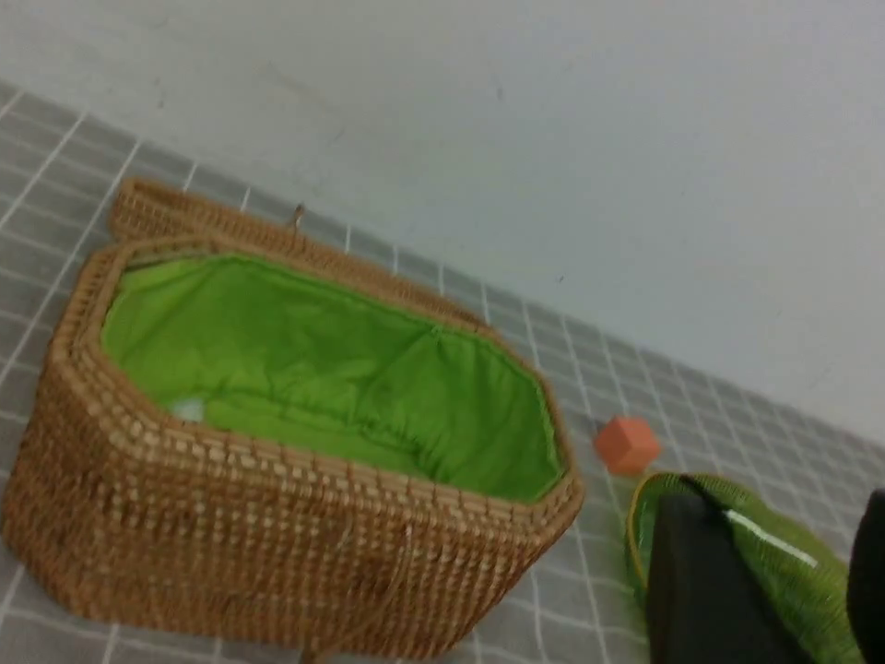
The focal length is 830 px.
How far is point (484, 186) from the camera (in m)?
0.776
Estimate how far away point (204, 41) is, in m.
0.692
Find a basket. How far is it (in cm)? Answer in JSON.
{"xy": [255, 544], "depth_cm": 36.7}
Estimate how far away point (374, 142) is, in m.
0.747
